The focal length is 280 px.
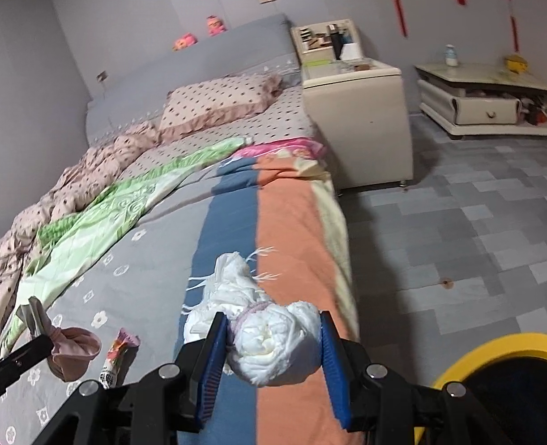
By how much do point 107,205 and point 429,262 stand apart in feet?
4.018

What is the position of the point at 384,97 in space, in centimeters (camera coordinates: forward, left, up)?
(104.3, -47.9, 55.4)

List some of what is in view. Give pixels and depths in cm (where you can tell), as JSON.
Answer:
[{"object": "tiled floor", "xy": [518, 236]}, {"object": "cream nightstand", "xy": [357, 106], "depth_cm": 108.9}, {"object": "low TV cabinet", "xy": [491, 101]}]

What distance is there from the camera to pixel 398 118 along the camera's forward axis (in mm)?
1088

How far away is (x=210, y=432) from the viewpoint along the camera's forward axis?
0.230 meters

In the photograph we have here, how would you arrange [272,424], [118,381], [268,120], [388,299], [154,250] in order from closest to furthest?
[272,424], [118,381], [154,250], [388,299], [268,120]

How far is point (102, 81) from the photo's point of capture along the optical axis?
2.106 meters

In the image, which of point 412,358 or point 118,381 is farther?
point 412,358

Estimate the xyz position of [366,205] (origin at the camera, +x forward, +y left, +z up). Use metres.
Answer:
(1.273, -0.448, 0.085)

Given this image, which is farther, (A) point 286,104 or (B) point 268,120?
(A) point 286,104

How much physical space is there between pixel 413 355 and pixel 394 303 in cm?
20.3

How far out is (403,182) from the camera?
1.296 meters

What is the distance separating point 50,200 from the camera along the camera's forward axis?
1.351m

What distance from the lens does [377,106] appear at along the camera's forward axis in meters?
1.075

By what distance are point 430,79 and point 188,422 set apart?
92.56 inches

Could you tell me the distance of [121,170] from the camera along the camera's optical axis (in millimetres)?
1501

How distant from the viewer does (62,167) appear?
1.843 metres

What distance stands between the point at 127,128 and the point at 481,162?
259.4 cm
